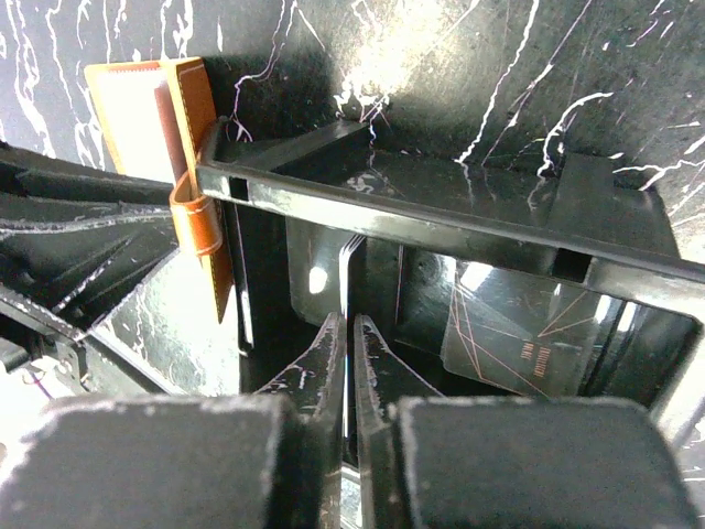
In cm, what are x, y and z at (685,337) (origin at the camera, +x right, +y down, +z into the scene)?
(7.0, 1.5, 9.1)

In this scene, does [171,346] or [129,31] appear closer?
[129,31]

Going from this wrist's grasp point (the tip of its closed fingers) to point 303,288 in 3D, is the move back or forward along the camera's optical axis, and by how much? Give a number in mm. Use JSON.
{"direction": "forward", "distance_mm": 69}

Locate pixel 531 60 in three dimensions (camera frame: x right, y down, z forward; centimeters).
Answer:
(5.9, -7.0, 14.4)

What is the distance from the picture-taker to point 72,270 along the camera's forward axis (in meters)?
0.19

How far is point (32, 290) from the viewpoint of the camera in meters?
0.18

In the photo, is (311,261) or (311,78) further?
(311,261)

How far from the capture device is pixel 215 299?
0.601ft

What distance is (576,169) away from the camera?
0.450 ft

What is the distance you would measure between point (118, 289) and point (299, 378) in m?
0.16

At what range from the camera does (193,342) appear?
0.33m

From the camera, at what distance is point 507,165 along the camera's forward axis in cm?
16.4

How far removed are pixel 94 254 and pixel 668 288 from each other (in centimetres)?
20.7

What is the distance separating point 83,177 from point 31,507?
196 millimetres

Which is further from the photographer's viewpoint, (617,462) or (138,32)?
(138,32)

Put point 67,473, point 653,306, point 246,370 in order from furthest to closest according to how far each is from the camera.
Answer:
point 246,370 → point 653,306 → point 67,473

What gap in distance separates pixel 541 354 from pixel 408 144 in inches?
3.98

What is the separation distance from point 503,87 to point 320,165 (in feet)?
0.23

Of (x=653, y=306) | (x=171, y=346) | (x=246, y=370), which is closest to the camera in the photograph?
(x=653, y=306)

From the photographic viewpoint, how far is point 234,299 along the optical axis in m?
0.20

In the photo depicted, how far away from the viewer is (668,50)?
0.417ft

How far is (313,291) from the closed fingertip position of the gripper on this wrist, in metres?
0.07

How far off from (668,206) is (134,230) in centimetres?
21.2

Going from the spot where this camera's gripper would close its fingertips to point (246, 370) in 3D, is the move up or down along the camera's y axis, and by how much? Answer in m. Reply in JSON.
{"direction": "down", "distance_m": 0.029}

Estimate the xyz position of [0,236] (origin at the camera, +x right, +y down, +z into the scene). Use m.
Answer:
(-0.134, -0.012, 0.161)

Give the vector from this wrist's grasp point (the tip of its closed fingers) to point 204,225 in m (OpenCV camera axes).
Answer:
(-0.052, -0.035, 0.004)

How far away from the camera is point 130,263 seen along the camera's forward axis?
20.4 centimetres
